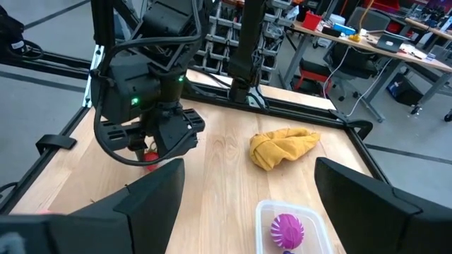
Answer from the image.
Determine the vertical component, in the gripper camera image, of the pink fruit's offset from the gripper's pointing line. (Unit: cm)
Target offset 22.6 centimetres down.
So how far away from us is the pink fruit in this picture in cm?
Depth: 36.4 centimetres.
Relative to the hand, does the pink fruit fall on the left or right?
It's right for the pink fruit.
